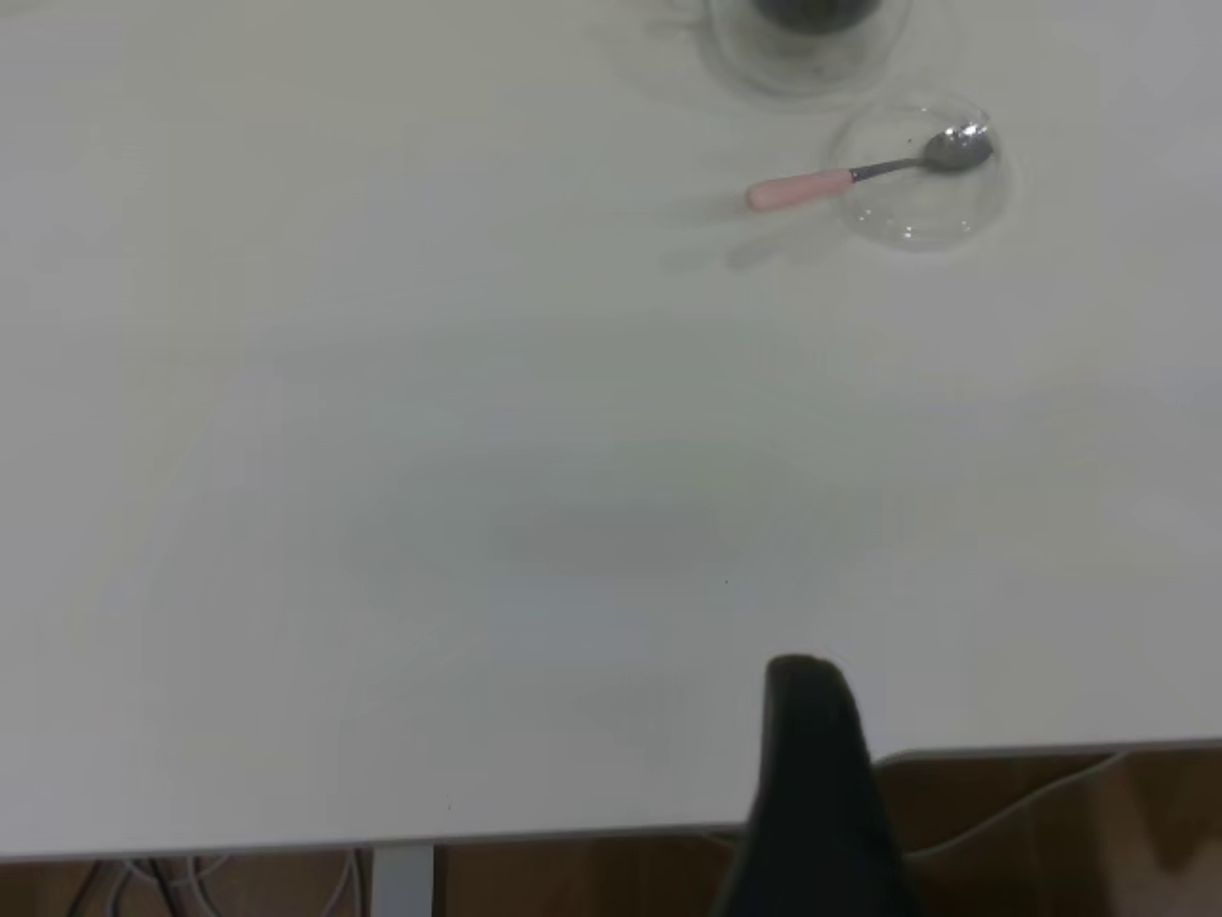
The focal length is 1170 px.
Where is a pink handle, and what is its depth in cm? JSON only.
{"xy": [783, 191], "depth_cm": 57.6}
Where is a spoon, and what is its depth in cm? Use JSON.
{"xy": [961, 148], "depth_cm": 58.7}
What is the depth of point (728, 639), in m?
0.482
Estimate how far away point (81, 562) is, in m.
0.496
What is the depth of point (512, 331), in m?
0.544
